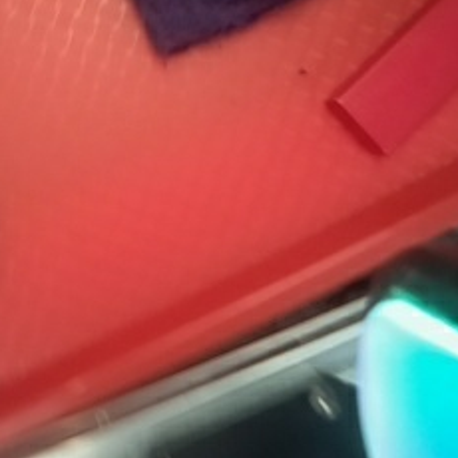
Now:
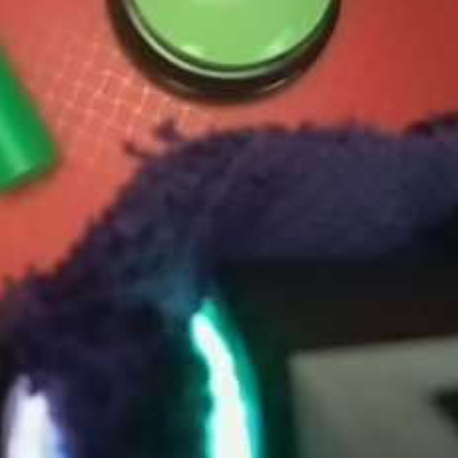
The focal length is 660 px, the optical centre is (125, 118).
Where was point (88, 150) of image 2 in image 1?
out of view
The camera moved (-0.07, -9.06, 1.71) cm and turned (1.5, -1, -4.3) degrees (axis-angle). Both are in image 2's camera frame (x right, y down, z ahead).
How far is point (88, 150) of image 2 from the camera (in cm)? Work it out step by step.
In image 1: out of view, so can't triangulate
Depth by eye ~ 25.7 cm
